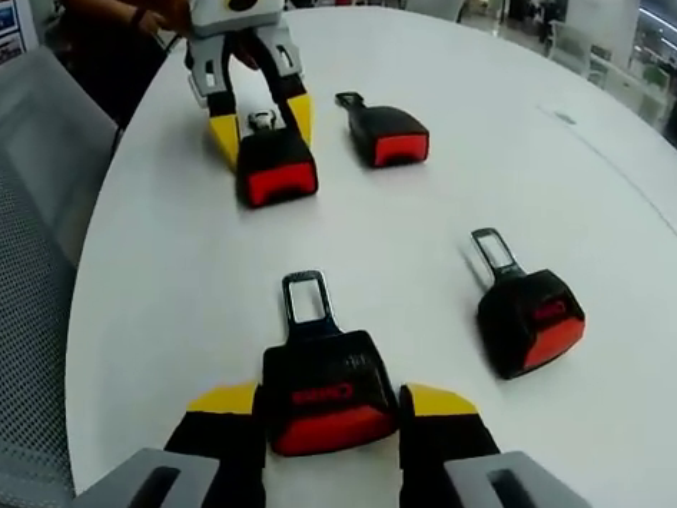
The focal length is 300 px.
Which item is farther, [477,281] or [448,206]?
[448,206]

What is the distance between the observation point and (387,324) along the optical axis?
164 millimetres

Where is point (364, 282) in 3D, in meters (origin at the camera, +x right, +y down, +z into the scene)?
(0.016, 0.017, 0.182)

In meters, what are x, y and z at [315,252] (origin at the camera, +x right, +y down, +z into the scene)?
(-0.015, -0.001, 0.197)

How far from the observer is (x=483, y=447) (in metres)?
0.06

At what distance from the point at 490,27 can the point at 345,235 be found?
5.60 metres

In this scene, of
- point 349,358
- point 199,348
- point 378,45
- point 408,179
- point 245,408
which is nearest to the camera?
point 245,408

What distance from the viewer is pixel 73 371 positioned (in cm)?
13.2

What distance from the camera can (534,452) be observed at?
11.0 cm

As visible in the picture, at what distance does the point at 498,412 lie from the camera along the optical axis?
0.13 meters

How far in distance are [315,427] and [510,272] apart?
14.3cm

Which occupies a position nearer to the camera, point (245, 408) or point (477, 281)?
point (245, 408)

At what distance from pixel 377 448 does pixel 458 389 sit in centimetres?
5.2

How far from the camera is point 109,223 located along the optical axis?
221 mm

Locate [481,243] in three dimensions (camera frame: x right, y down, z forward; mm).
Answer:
(98, -7, 192)

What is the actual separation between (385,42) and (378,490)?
0.80m

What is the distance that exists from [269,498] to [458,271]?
0.559 feet

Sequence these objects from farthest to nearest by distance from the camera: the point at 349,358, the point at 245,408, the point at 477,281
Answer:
the point at 477,281 → the point at 349,358 → the point at 245,408

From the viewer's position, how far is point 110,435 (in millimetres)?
112

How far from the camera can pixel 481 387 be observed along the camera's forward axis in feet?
0.45

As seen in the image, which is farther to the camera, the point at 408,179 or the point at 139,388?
the point at 408,179

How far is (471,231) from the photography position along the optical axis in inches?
8.30

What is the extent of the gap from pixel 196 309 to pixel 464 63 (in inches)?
26.56
